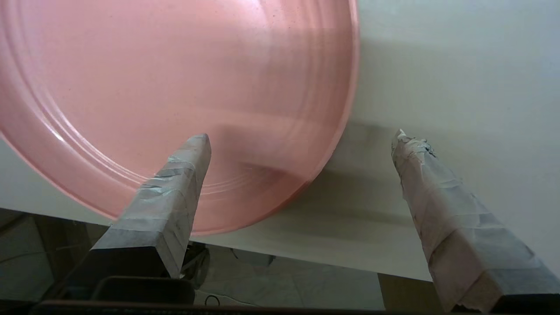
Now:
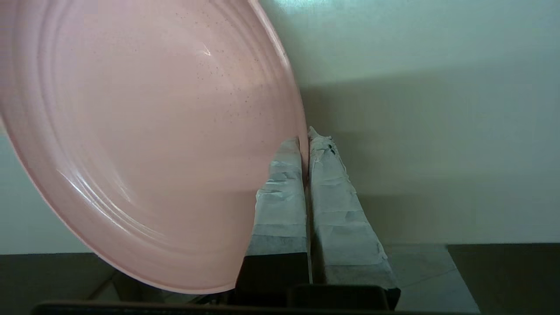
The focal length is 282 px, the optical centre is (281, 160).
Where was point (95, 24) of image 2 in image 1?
out of view
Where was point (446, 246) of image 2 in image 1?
[378, 277]
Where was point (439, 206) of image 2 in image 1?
[383, 247]
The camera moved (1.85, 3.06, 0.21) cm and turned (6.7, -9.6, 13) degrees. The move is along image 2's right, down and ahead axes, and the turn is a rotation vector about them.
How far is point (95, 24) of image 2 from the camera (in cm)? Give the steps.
Match in image 1: out of view, so can't triangulate
Depth by eye ≈ 14.9 cm
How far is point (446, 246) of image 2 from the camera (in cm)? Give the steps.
Match in image 1: (378, 277)
Lens distortion: small
Without the rotation = (378, 277) rotated by (-6.7, 9.6, -13) degrees = (474, 295)
Shift in y = 295 - 246 = 49 px
Pixels from centre = 295 - 160 = 135 px
Depth = (focal length · move down - pixels from centre · move ahead) / shift = (282 · 3.06 - 135 · 0.21) / 49 = (862.92 - 28.35) / 49 = 834.57 / 49 = 17.0 cm
